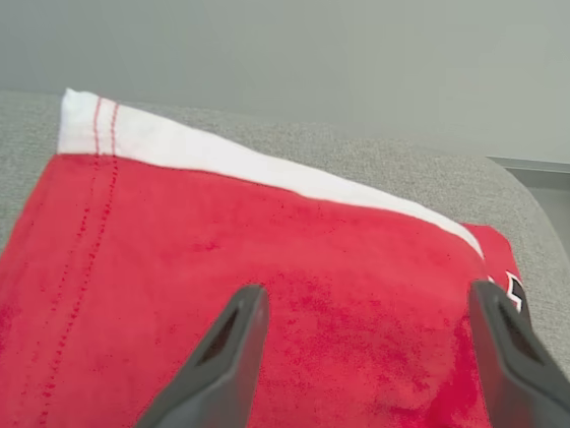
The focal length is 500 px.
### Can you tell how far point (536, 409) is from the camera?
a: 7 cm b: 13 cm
a

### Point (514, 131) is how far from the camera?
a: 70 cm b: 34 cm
a

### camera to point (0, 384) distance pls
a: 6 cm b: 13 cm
b

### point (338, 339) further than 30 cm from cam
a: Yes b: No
b

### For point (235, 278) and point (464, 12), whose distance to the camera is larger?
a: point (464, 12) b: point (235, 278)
a

